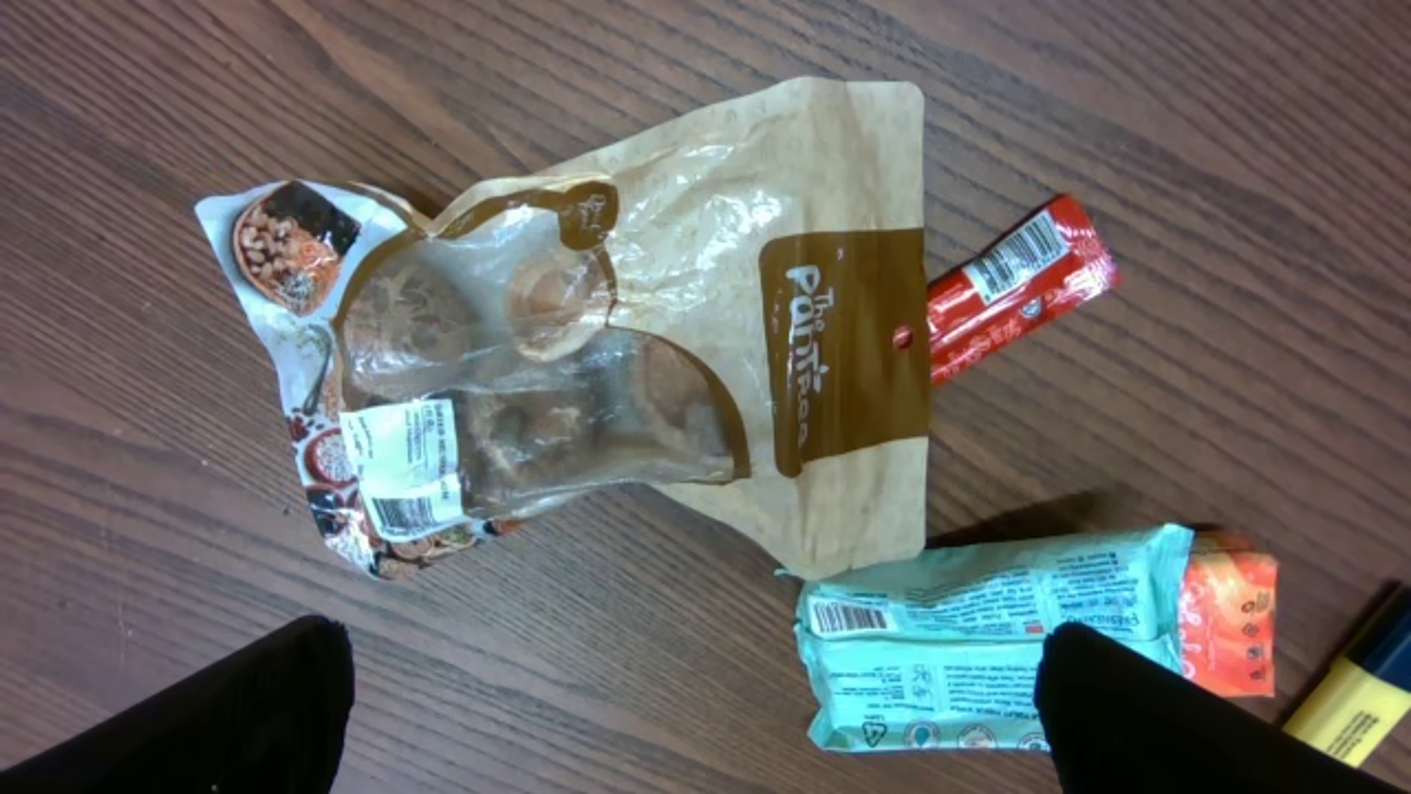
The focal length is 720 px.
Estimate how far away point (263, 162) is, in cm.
24.0
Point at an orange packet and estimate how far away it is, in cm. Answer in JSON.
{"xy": [1231, 572], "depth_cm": 23.6}
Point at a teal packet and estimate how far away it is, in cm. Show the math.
Location: (922, 629)
Opposite edges: (990, 546), (1010, 747)
Span in pixels = sqrt((1010 - 990)^2 + (747 - 546)^2) = 202 px
Real span ≈ 7.2 cm
Distance = focal length * real span / span in pixels = 720 * 7.2 / 202 = 25.7 cm
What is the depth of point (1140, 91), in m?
0.23
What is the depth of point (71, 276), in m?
0.25
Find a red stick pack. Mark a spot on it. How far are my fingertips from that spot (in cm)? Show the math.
Where the fingertips would meet: at (697, 656), depth ≈ 9.5 cm
Red stick pack: at (1046, 267), depth ≈ 23.0 cm
Ahead = object depth - fingertip depth = 23.0 - 9.5 = 13.5 cm
Right of the fingertips ≈ 11.2 cm
Down from the fingertips ≈ -7.5 cm
Straight-line distance = sqrt(ahead^2 + right^2 + down^2) = sqrt(13.5^2 + 11.2^2 + (-7.5)^2) = 19.1 cm
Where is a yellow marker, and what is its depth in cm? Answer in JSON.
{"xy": [1354, 706], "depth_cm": 26.1}
